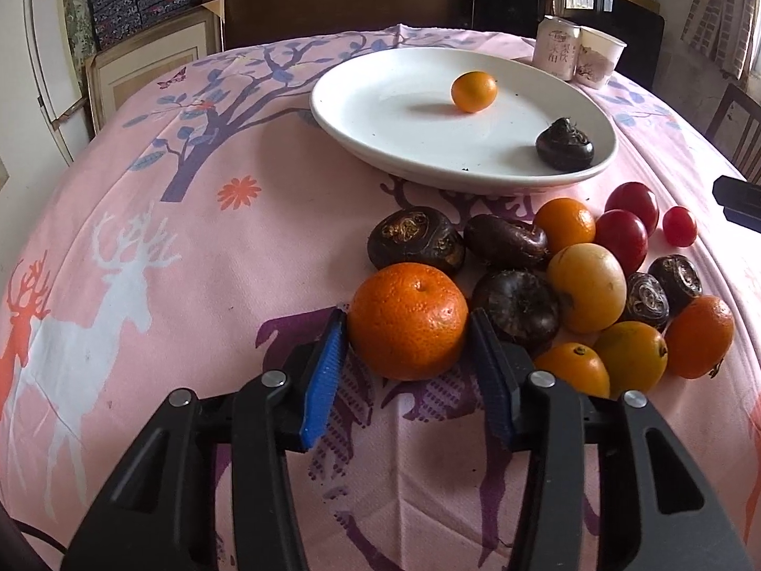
Q: If you cropped rows off the top of the photo one at a time, which of the cherry tomato at (634, 197) or the paper cup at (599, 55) would disappear first?
A: the paper cup
Q: If you removed whichever of the cherry tomato at (634, 197) or the orange at (406, 318) is further right in the image, which would remain?
A: the orange
Q: If a vertical crop line were drawn between the paper cup and the orange at (406, 318), which side, left or right, should you keep to retain the paper cup?
A: right
Q: Before grasping, the arm should get the paper cup into the image centre. Should the camera yaw left or right?
A: right
Q: The cherry tomato at (634, 197) would end up on which side, left or right, if the picture were turned through 360°?
A: right
Q: If a robot cleared objects in order of distance from the camera, nearest first, would the orange at (406, 318) be cleared before the paper cup?
A: yes
